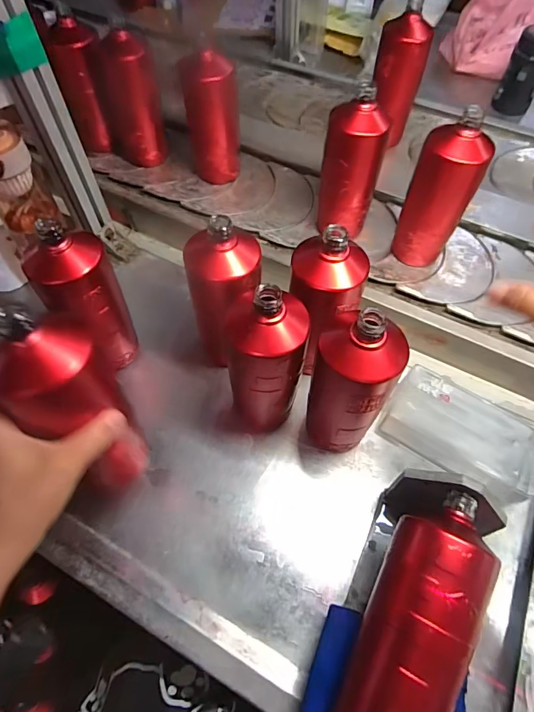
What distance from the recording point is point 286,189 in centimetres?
72.1

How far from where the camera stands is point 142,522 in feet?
1.512

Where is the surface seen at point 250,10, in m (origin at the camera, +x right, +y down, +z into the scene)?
(-0.043, -0.911, 1.096)

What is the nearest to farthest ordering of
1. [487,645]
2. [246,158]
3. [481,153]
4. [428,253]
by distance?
[487,645] → [481,153] → [428,253] → [246,158]

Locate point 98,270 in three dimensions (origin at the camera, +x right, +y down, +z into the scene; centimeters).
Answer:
(-18.0, -9.2, 44.6)

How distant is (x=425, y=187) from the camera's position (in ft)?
1.793

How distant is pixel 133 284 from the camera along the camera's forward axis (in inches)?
27.23

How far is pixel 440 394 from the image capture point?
50.2 centimetres

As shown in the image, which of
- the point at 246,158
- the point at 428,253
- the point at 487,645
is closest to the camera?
the point at 487,645

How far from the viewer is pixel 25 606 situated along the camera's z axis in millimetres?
792

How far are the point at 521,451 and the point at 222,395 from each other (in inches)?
14.23

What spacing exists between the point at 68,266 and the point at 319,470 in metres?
0.363

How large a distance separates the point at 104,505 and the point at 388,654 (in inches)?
12.55

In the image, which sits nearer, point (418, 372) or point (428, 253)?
point (418, 372)

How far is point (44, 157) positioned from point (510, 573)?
0.743 metres

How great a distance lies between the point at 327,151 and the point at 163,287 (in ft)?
1.094

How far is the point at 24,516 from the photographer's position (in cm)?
30.5

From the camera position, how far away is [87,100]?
71.8 centimetres

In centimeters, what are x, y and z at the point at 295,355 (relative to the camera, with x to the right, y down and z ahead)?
(2.8, -0.1, 41.1)

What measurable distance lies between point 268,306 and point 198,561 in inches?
11.08

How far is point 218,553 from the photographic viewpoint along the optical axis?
1.463ft

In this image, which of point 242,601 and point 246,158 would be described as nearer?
point 242,601

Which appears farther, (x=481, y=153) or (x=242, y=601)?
(x=481, y=153)
